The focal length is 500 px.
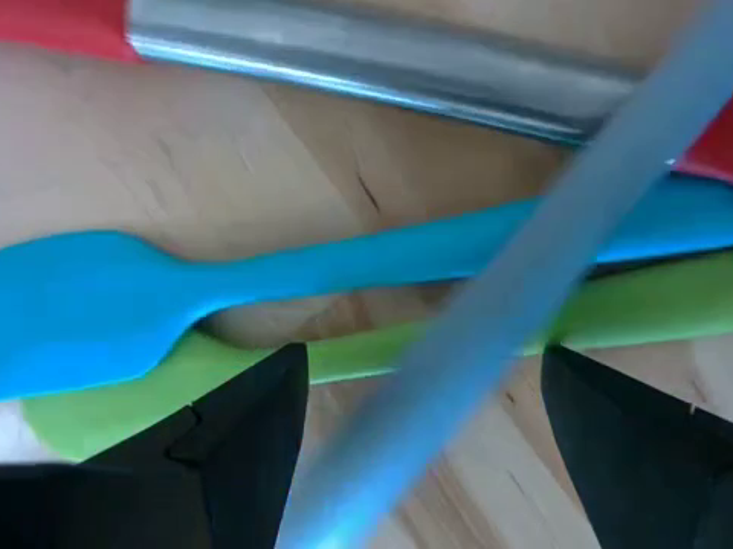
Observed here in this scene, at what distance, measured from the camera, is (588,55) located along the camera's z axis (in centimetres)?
9.3

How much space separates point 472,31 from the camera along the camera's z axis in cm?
9.6

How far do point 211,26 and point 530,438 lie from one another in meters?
0.116

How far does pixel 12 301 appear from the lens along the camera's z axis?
12.7 cm

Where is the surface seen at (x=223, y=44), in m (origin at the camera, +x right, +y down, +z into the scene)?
(-0.027, -0.044, 0.095)

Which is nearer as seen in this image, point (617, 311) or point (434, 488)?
point (617, 311)

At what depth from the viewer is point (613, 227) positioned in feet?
0.304

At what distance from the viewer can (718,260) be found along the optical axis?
3.84 inches

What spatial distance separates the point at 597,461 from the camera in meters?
0.082

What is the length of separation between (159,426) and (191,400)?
0.187ft

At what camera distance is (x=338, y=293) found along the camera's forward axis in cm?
11.8

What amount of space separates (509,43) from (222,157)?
0.065 metres

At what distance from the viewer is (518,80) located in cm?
9.2

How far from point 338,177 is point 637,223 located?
0.062 metres

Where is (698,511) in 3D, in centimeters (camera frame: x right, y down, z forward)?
(4.2, 3.0, 6.0)

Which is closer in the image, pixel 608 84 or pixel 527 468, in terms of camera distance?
pixel 608 84

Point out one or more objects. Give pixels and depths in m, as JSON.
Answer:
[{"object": "blue spatula", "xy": [194, 290], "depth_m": 0.115}, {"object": "green spatula", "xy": [683, 298], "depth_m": 0.100}]
